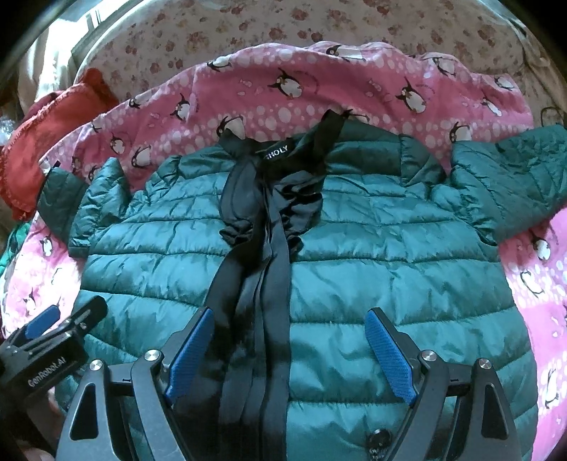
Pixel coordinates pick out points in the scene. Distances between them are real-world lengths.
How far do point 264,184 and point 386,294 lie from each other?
175 millimetres

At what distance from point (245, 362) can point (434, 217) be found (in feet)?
0.666

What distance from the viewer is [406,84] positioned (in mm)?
216

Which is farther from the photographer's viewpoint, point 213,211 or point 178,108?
point 178,108

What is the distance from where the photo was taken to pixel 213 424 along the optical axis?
0.091 metres

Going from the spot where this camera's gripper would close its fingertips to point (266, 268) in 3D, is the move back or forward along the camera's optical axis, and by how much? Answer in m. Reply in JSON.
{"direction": "forward", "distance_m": 0.025}

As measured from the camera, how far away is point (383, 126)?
25.9cm

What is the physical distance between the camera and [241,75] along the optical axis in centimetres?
24.9

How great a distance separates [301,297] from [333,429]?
3.33 inches

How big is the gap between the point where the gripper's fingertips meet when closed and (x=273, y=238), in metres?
0.064

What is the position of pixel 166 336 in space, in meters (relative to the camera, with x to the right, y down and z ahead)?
(-0.080, 0.057, 0.124)

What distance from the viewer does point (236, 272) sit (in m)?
0.150

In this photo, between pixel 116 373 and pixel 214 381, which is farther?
pixel 214 381

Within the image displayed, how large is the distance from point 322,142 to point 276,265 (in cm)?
19.3

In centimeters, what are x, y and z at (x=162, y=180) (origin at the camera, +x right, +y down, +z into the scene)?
(-19.6, -11.3, 29.6)

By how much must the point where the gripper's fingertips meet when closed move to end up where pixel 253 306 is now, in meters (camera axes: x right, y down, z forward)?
(-0.021, -0.001, 0.007)

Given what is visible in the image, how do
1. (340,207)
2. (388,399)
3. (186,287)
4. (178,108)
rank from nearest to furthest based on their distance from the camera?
(388,399)
(186,287)
(340,207)
(178,108)

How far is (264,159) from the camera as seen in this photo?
0.273m

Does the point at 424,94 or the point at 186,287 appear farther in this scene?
the point at 424,94

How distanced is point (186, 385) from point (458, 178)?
0.974 feet

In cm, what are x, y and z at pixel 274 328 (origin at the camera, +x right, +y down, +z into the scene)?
(-0.7, 4.7, 12.6)

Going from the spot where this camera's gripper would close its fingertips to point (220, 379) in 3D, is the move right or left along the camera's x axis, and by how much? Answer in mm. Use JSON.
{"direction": "left", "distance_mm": 39}

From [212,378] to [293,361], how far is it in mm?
49

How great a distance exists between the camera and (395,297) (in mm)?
128

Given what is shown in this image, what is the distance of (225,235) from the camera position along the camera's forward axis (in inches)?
7.16

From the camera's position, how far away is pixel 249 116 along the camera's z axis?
0.939ft

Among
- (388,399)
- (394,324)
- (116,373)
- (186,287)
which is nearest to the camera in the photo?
(116,373)
